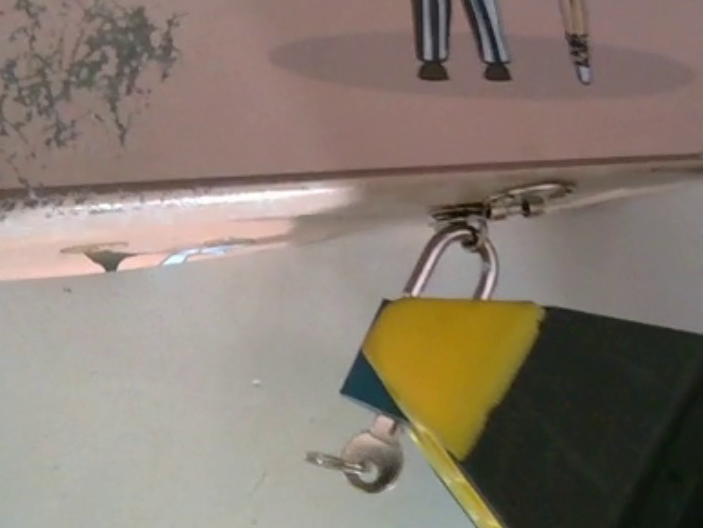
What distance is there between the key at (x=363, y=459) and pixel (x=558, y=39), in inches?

They're about 4.9 in apart.

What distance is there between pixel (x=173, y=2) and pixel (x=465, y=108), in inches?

They're about 2.1 in apart.

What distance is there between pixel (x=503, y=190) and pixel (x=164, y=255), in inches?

They're about 3.2 in apart.

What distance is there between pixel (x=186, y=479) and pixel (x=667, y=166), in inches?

They're about 5.5 in apart.

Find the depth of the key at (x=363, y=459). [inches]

It's roughly 8.0 in from the lens.

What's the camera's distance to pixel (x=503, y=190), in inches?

Somewhere near 6.2 in.

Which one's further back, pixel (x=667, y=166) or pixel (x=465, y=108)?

It's pixel (x=667, y=166).

